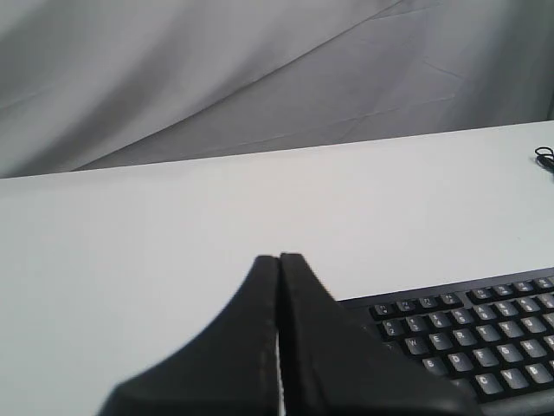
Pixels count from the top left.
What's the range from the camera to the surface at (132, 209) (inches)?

20.9 inches

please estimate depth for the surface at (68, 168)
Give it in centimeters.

92.5 centimeters

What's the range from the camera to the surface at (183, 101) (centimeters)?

91.2 centimeters

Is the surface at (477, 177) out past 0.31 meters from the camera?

yes

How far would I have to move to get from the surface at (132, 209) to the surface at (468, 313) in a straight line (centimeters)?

38.9 centimeters

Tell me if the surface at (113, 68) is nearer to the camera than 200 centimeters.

yes

